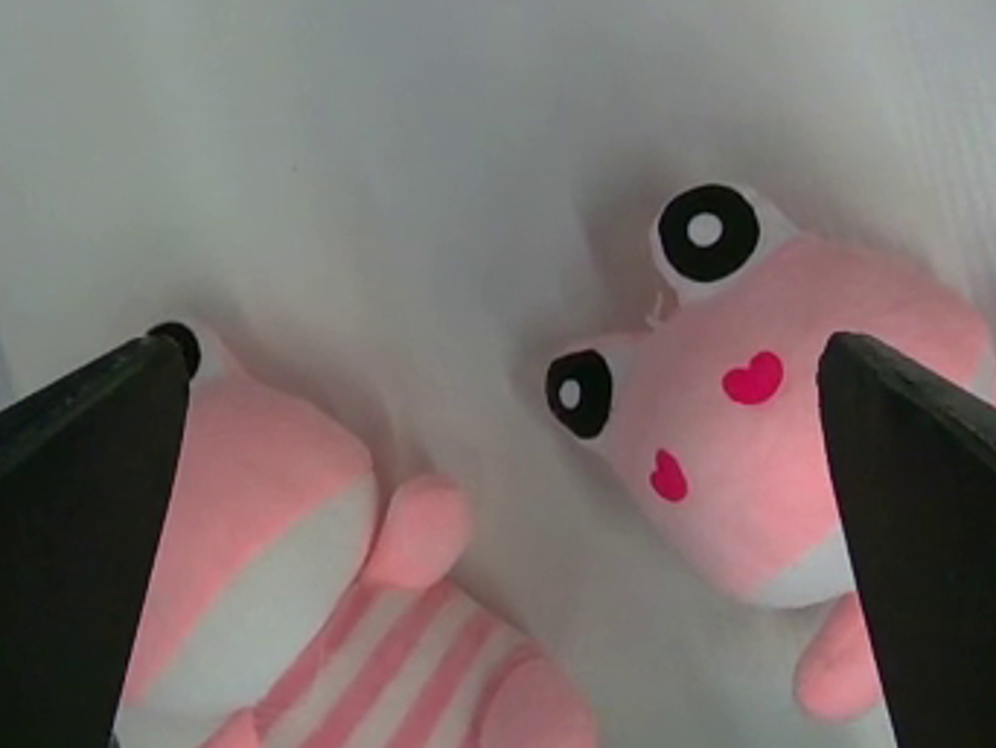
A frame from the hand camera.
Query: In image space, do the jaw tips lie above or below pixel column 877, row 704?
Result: above
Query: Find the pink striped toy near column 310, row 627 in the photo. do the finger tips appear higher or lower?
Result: higher
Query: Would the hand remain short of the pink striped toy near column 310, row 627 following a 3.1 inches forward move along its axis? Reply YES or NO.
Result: NO
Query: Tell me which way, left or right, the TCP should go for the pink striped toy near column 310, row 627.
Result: left
